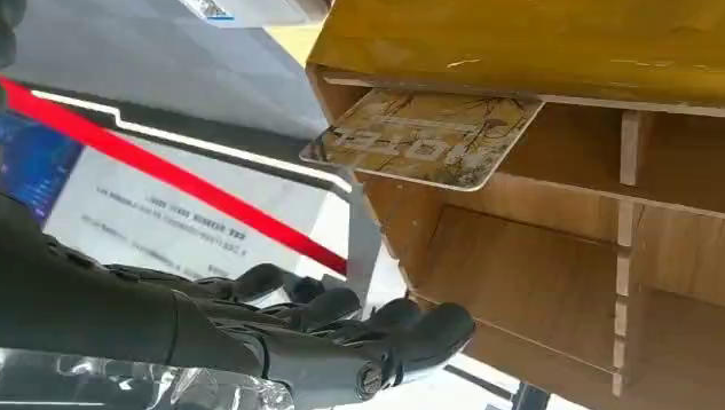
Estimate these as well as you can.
How far back from the lens is the card at (424, 136) (m)? Digits only.

0.13

In the actual world, the card at (424, 136) is how far from the spot at pixel (252, 188) (m)? Digits only.

3.44

The spot at pixel (252, 188) or the spot at pixel (385, 202), farther from camera?

spot at pixel (252, 188)

Does the spot at pixel (335, 229) lie farther from the camera than the spot at pixel (93, 221)? Answer yes or no.

No

From the camera, how far is the spot at pixel (423, 107) (m)? Digits only.

0.14

